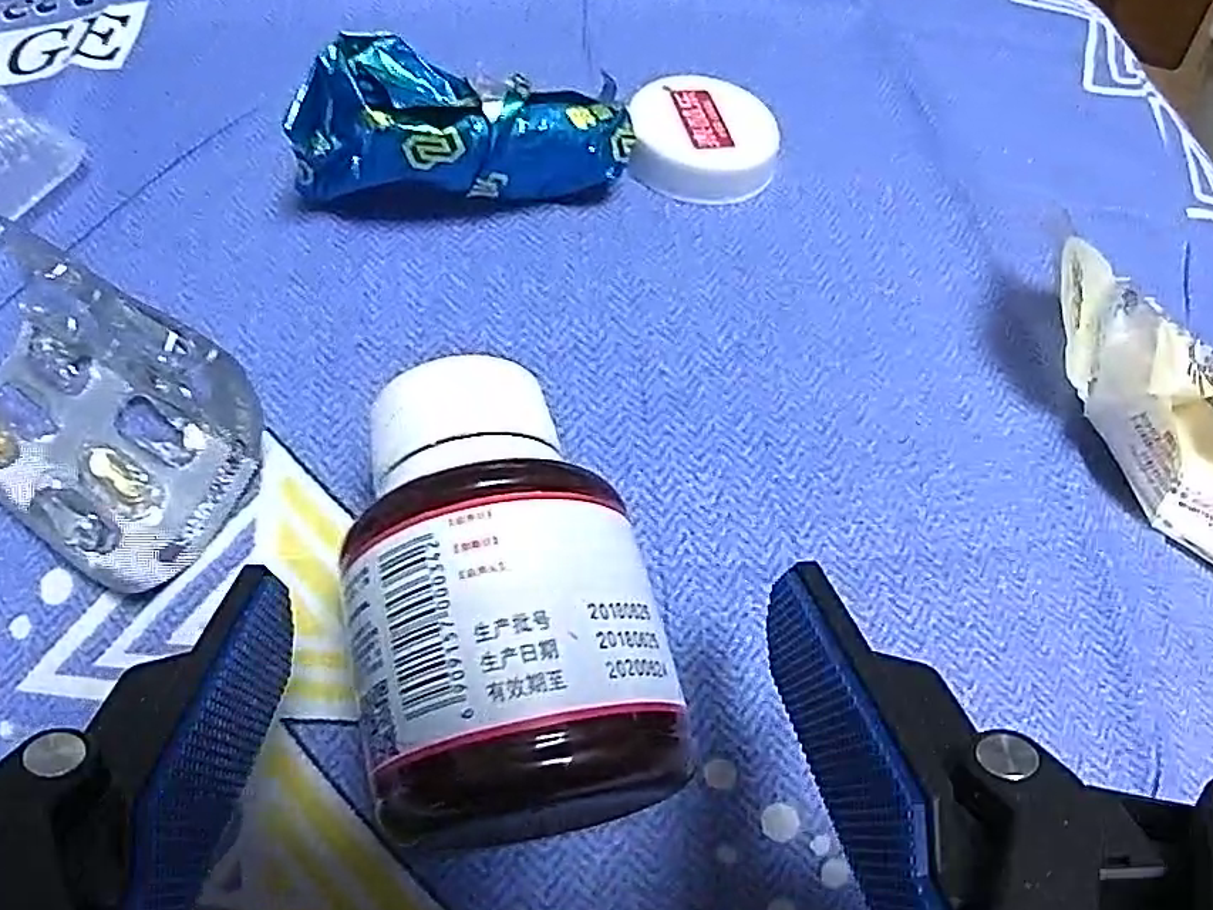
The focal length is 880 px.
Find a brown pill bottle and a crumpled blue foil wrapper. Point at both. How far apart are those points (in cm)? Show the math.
Brown pill bottle: at (516, 597), depth ≈ 10.3 cm
Crumpled blue foil wrapper: at (445, 128), depth ≈ 17.9 cm
Offset in the image plane ≈ 8.0 cm
Depth offset = 17.9 - 10.3 = 7.6 cm
Distance = √(offset in the image plane² + depth offset²) = √(8.0² + 7.6²) = 11.0 cm
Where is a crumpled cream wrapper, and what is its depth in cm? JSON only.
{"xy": [1199, 413], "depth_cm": 14.5}
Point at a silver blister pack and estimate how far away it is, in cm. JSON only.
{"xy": [104, 441], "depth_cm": 16.2}
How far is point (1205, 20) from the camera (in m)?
1.237
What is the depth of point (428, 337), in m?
0.181
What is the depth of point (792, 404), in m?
0.172
